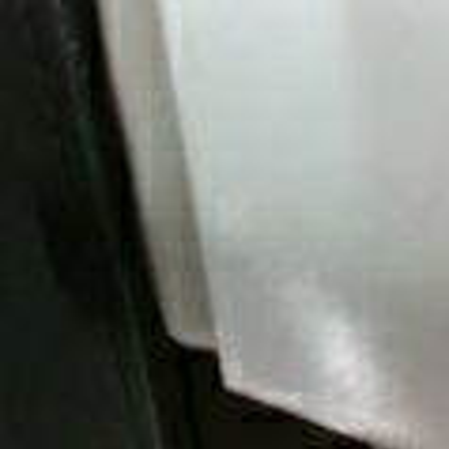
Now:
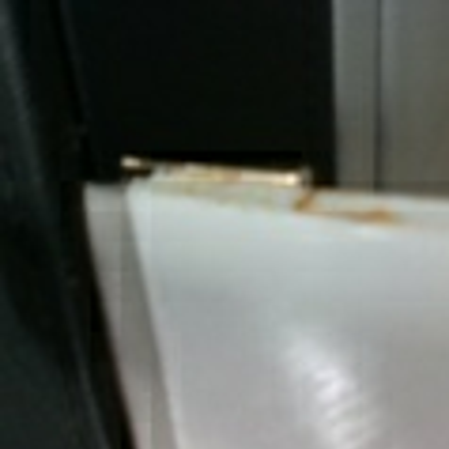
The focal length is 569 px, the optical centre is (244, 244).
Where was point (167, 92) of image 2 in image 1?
out of view
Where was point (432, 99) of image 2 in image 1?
out of view
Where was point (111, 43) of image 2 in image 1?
out of view
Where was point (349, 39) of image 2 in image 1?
out of view
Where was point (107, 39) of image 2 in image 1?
out of view
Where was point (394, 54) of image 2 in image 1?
out of view
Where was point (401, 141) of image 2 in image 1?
out of view
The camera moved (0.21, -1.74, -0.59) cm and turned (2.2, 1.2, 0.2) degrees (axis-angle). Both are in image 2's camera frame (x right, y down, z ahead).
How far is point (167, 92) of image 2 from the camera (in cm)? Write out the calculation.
In image 1: out of view, so can't triangulate
Depth by eye ≈ 6.5 cm
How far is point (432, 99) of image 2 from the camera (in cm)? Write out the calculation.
In image 1: out of view, so can't triangulate
Depth by eye ≈ 9.6 cm
